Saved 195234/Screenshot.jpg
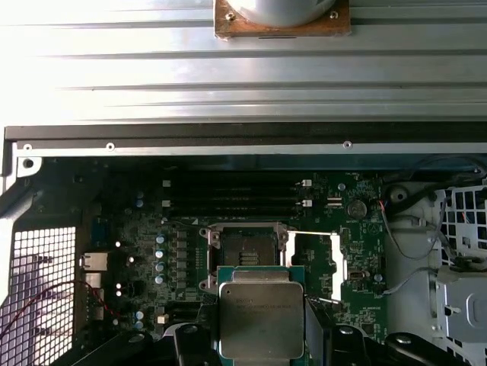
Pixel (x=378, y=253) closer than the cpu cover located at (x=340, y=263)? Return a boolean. False
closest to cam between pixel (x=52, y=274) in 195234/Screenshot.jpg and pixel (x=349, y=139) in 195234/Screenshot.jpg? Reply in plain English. When pixel (x=52, y=274) in 195234/Screenshot.jpg and pixel (x=349, y=139) in 195234/Screenshot.jpg are compared by distance to the camera, the closer is pixel (x=349, y=139) in 195234/Screenshot.jpg.
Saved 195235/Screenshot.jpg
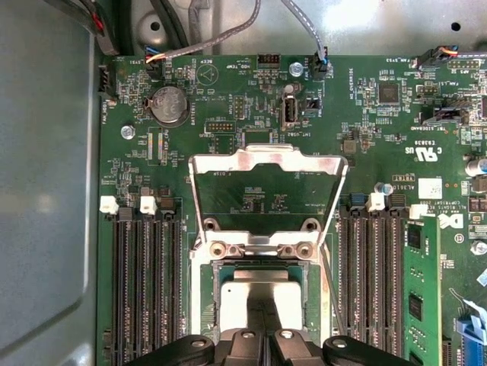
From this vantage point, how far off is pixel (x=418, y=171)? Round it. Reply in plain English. In camera coordinates, pixel (x=418, y=171) has a depth of 17 centimetres.
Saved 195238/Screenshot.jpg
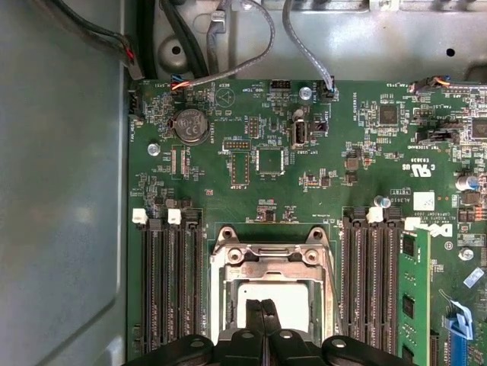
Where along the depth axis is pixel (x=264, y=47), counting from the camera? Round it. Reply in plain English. In camera coordinates, pixel (x=264, y=47) has a depth of 20 centimetres.
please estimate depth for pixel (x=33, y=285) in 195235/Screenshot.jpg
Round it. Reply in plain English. Looking through the camera, pixel (x=33, y=285) in 195235/Screenshot.jpg is about 12 centimetres away.
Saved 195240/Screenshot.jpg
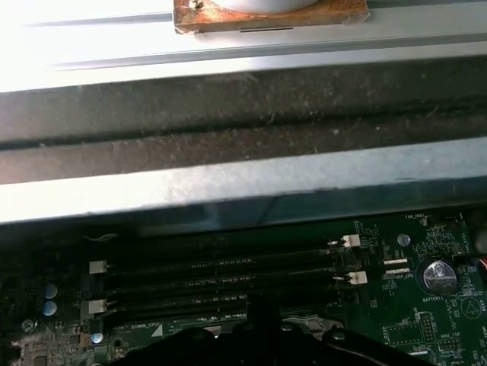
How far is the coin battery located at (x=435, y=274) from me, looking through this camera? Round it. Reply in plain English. Seen from the camera, the coin battery located at (x=435, y=274) lies at a depth of 18 centimetres.
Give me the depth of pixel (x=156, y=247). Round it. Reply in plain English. Pixel (x=156, y=247) lies at roughly 18 centimetres from the camera.
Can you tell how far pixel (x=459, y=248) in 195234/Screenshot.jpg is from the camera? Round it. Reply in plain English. The camera depth at pixel (x=459, y=248) in 195234/Screenshot.jpg is 29 centimetres.
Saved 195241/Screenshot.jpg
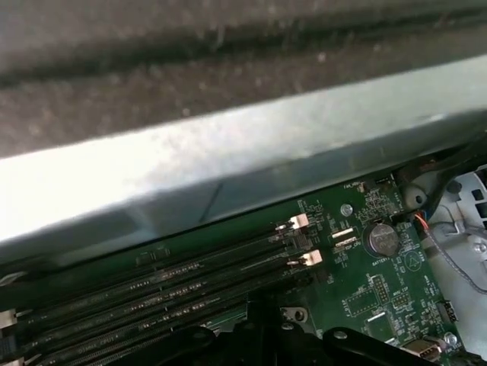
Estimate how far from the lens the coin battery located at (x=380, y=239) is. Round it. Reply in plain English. The estimated depth of the coin battery located at (x=380, y=239) from the camera is 18 centimetres.
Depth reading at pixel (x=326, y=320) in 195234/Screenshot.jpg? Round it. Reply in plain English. Measured from the camera, pixel (x=326, y=320) in 195234/Screenshot.jpg is 12 centimetres away.
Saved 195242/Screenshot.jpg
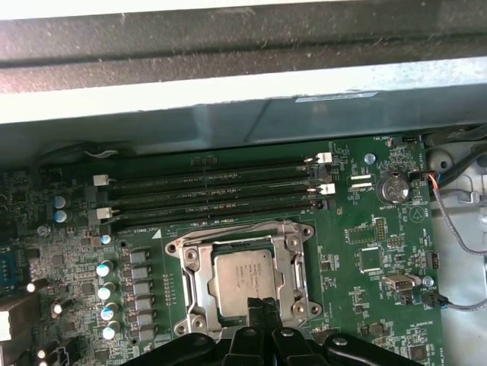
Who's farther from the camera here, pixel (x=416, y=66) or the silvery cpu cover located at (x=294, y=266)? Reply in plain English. Out of pixel (x=416, y=66) and the silvery cpu cover located at (x=294, y=266), the one further from the camera is the silvery cpu cover located at (x=294, y=266).
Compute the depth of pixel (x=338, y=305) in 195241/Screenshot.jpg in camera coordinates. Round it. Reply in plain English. The range from the camera to pixel (x=338, y=305) in 195241/Screenshot.jpg is 17 centimetres.
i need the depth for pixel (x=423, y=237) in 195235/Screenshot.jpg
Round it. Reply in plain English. The distance between the camera and pixel (x=423, y=237) in 195235/Screenshot.jpg comes out to 14 centimetres.
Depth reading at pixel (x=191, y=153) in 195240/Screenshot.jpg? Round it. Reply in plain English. The range from the camera to pixel (x=191, y=153) in 195240/Screenshot.jpg is 4 centimetres.
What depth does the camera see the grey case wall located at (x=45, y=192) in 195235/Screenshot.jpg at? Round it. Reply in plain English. The grey case wall located at (x=45, y=192) in 195235/Screenshot.jpg sits 13 centimetres from the camera.
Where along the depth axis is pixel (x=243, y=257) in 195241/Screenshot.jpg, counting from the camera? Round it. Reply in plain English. Seen from the camera, pixel (x=243, y=257) in 195241/Screenshot.jpg lies at a depth of 17 centimetres.
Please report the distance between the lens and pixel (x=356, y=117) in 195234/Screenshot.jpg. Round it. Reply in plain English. In camera coordinates, pixel (x=356, y=117) in 195234/Screenshot.jpg has a depth of 34 centimetres.
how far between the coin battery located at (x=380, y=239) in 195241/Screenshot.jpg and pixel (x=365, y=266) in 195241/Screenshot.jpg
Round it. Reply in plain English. The real-world distance between the coin battery located at (x=380, y=239) in 195241/Screenshot.jpg and pixel (x=365, y=266) in 195241/Screenshot.jpg is approximately 2 centimetres.
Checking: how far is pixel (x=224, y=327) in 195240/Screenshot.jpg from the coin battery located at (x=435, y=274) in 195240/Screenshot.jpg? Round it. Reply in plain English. The real-world distance between pixel (x=224, y=327) in 195240/Screenshot.jpg and the coin battery located at (x=435, y=274) in 195240/Screenshot.jpg is approximately 13 centimetres.
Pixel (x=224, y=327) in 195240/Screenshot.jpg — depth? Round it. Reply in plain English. The depth of pixel (x=224, y=327) in 195240/Screenshot.jpg is 17 centimetres.
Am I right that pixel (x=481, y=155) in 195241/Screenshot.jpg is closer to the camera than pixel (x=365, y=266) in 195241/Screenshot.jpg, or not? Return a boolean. False
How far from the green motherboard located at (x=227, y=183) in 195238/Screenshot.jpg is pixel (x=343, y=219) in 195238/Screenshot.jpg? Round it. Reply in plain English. As the crow flies, pixel (x=343, y=219) in 195238/Screenshot.jpg to the green motherboard located at (x=227, y=183) in 195238/Screenshot.jpg is 7 centimetres.
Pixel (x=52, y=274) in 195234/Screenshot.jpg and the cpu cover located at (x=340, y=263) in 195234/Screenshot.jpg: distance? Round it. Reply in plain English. The vector from pixel (x=52, y=274) in 195234/Screenshot.jpg to the cpu cover located at (x=340, y=263) in 195234/Screenshot.jpg has a length of 25 centimetres.
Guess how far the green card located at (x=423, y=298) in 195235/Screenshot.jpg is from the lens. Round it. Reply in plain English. The range from the camera to the green card located at (x=423, y=298) in 195235/Screenshot.jpg is 14 centimetres.
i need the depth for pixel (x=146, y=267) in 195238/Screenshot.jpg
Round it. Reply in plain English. Pixel (x=146, y=267) in 195238/Screenshot.jpg appears at a camera distance of 18 centimetres.
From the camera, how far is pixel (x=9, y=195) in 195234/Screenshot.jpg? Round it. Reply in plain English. Relative to the camera, pixel (x=9, y=195) in 195234/Screenshot.jpg sits at a depth of 18 centimetres.
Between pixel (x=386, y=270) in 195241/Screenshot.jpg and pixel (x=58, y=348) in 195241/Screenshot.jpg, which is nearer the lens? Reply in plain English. Weighing pixel (x=58, y=348) in 195241/Screenshot.jpg against pixel (x=386, y=270) in 195241/Screenshot.jpg for camera distance, the nearer is pixel (x=58, y=348) in 195241/Screenshot.jpg.
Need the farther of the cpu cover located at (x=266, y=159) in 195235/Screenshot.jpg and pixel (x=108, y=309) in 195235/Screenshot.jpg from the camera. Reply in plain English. Depth comparison of the cpu cover located at (x=266, y=159) in 195235/Screenshot.jpg and pixel (x=108, y=309) in 195235/Screenshot.jpg: the farther is pixel (x=108, y=309) in 195235/Screenshot.jpg.
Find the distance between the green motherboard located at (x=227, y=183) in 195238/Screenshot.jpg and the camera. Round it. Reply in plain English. Seen from the camera, the green motherboard located at (x=227, y=183) in 195238/Screenshot.jpg lies at a depth of 19 centimetres.
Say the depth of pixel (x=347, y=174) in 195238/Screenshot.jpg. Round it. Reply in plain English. The camera is separated from pixel (x=347, y=174) in 195238/Screenshot.jpg by 19 centimetres.
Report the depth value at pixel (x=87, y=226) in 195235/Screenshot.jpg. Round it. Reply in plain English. The camera depth at pixel (x=87, y=226) in 195235/Screenshot.jpg is 16 centimetres.
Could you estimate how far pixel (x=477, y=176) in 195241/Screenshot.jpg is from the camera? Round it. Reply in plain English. The range from the camera to pixel (x=477, y=176) in 195241/Screenshot.jpg is 21 centimetres.
